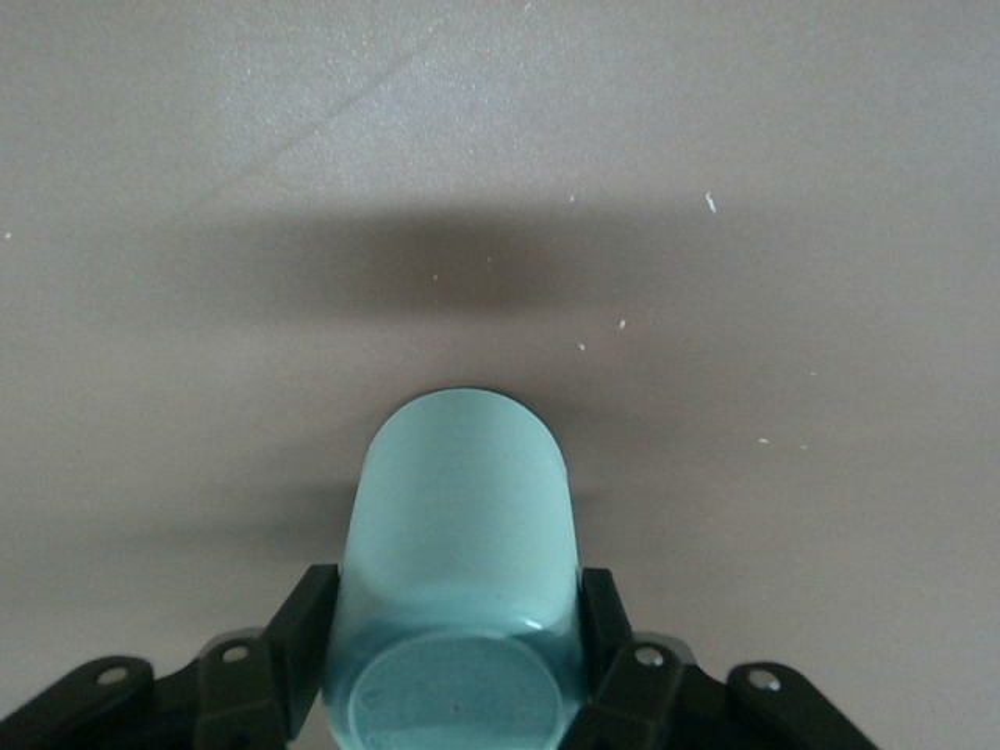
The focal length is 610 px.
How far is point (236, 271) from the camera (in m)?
0.173
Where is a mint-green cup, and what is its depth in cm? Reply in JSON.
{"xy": [457, 655], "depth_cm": 11.8}
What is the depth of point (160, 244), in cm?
17.0
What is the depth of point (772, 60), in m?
0.162
